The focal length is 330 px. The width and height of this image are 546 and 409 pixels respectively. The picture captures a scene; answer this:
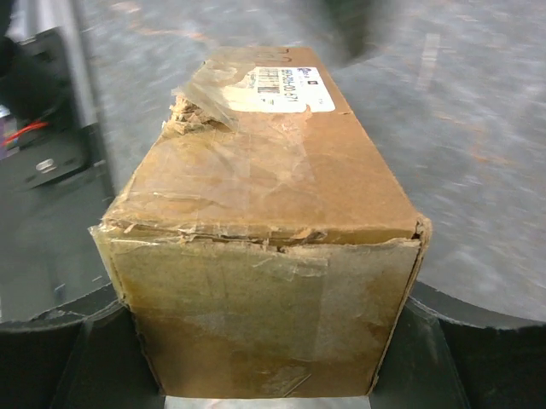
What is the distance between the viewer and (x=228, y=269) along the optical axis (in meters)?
0.073

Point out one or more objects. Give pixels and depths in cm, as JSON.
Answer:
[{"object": "box", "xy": [273, 196], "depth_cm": 7.9}]

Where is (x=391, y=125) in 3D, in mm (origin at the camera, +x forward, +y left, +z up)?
(287, -103, 69)

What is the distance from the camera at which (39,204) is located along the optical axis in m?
0.310

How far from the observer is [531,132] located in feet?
0.876

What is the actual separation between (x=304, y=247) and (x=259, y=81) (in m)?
0.120

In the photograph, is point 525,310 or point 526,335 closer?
point 526,335

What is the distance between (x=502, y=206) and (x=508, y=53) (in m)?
0.148

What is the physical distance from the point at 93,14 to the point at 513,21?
0.451 m

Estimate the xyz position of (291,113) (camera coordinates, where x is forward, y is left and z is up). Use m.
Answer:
(0.130, -0.008, 0.036)

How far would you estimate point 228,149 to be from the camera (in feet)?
0.330

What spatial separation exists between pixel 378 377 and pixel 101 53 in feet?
1.440

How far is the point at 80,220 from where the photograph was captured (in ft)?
0.983

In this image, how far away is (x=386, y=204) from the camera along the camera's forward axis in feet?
0.252

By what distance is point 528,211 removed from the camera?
0.247 metres

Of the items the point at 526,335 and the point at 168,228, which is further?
the point at 168,228

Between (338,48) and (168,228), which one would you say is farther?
(338,48)

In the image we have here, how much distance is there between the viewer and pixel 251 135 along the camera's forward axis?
11.0cm
